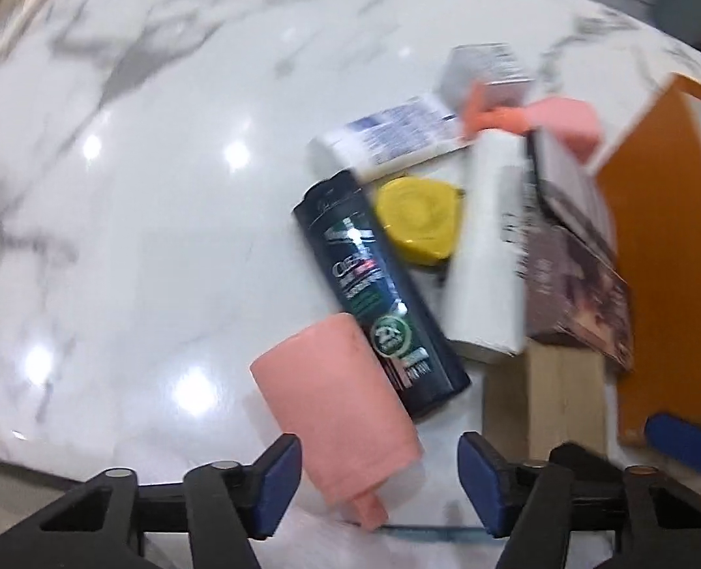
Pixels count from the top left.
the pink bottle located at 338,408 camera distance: 19.2 centimeters
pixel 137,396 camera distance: 23.3 centimeters
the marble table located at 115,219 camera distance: 27.5 centimeters
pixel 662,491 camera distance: 7.5 centimeters
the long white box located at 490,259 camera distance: 26.0 centimeters
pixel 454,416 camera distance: 24.9 centimeters
